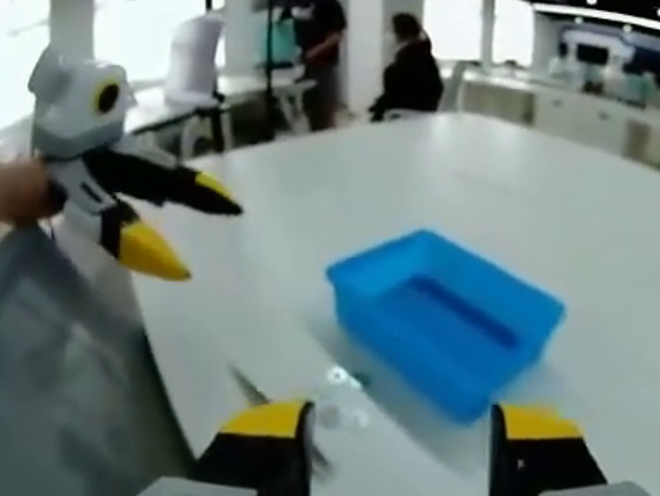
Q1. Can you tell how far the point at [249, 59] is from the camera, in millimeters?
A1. 3797 millimeters

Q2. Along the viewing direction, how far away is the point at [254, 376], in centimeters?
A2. 27.5 centimeters

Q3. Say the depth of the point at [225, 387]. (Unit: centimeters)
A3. 26.6 centimeters

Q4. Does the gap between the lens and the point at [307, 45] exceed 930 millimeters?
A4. Yes

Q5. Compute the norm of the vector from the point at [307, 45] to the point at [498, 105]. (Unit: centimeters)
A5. 185.8 centimeters

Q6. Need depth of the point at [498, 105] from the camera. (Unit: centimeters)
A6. 286.7 centimeters

